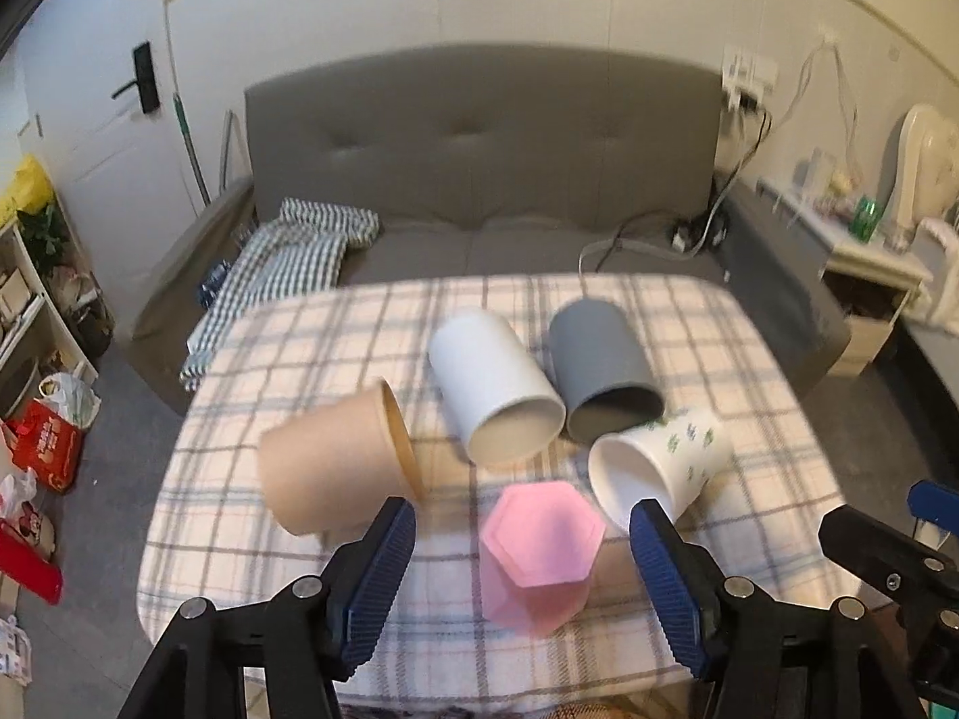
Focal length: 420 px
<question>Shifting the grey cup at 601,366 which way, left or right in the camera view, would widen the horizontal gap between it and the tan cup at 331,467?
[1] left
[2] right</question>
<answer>[2] right</answer>
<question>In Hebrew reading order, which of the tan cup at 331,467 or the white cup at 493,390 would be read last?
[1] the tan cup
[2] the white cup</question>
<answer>[1] the tan cup</answer>
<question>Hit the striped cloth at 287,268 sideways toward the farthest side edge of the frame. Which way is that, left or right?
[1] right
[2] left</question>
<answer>[1] right</answer>
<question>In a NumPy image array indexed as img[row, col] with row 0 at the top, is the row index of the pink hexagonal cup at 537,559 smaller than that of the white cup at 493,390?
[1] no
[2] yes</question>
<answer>[1] no</answer>
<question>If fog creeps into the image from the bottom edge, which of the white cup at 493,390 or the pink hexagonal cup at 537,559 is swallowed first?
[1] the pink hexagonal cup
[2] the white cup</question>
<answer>[1] the pink hexagonal cup</answer>
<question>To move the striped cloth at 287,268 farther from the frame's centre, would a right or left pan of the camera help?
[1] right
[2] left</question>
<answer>[1] right</answer>
